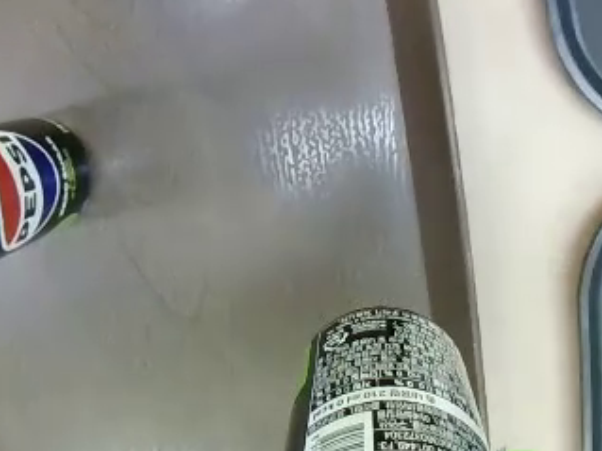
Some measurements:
[request] Point to a brown tray. (Use "n/a" if it's out of view.)
[reply] x=261, y=208
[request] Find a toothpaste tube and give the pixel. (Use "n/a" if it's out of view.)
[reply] n/a
